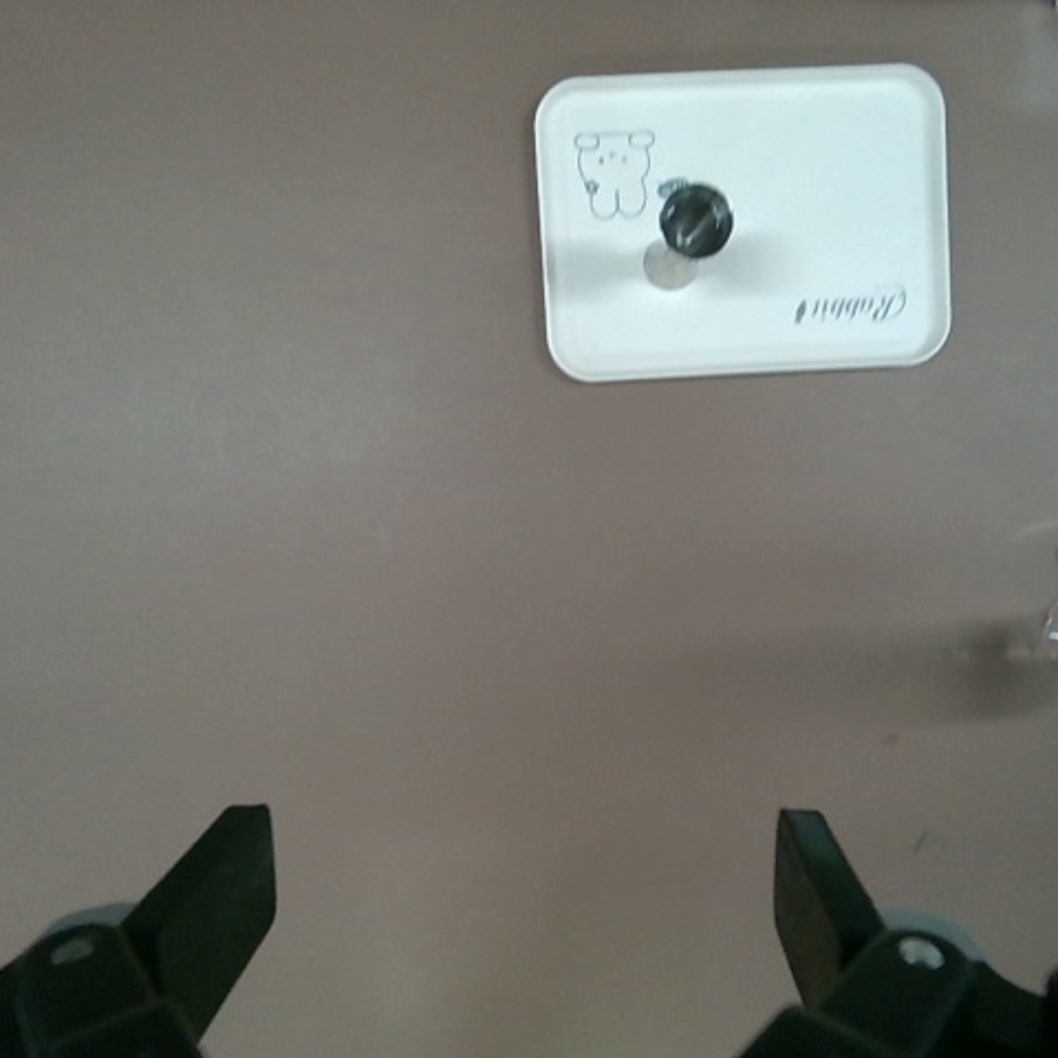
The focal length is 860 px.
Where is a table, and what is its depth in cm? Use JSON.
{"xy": [530, 860], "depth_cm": 68.0}
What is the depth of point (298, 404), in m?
0.643
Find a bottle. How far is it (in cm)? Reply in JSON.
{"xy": [693, 214], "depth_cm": 52.8}
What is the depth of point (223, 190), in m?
0.629
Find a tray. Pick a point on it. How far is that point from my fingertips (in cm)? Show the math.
Where the fingertips would meet: pixel (524, 861), depth ≈ 16.4 cm
Tray: pixel (838, 157), depth ≈ 64.2 cm
Forward = object depth − fingertip depth = 64.2 − 16.4 = 47.8 cm
Right of the fingertips ≈ 20.7 cm
Down from the fingertips ≈ -35.0 cm
Straight-line distance = √(forward² + right² + down²) = √(47.8² + 20.7² + (-35.0)²) = 62.8 cm
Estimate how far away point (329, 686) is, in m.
0.662
